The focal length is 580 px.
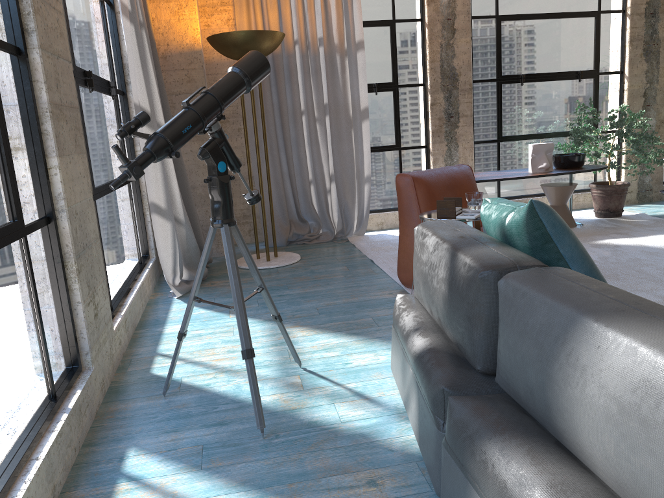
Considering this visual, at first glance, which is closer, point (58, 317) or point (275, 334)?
point (58, 317)

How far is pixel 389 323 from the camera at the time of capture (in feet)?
10.4

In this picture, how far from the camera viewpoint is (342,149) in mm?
5477

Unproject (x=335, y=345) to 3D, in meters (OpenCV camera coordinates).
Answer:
(0.02, 0.49, 2.91)

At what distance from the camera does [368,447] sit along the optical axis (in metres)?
1.98

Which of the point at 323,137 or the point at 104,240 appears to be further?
the point at 323,137

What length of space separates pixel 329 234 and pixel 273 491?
391 centimetres

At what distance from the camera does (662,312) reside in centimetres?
112

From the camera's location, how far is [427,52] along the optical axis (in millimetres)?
5746

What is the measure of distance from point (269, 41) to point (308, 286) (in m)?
1.90

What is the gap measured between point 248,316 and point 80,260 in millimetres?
1286

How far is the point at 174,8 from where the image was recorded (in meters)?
4.78

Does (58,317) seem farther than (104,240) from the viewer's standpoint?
No

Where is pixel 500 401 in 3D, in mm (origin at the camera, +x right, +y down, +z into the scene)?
(425, 386, 1453)

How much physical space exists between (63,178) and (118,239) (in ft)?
4.40

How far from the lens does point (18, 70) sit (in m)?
2.09

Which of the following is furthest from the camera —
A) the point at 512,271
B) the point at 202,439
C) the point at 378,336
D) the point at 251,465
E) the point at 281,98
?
the point at 281,98

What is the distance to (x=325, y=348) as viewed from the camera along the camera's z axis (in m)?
2.89

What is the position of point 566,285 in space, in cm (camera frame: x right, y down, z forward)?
(54, 8, 133)

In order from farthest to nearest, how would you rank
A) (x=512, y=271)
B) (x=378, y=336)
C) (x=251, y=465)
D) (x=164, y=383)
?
(x=378, y=336) → (x=164, y=383) → (x=251, y=465) → (x=512, y=271)

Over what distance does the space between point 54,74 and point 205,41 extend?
10.8 ft

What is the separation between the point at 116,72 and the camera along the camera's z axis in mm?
4099

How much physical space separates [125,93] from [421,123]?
9.78 ft
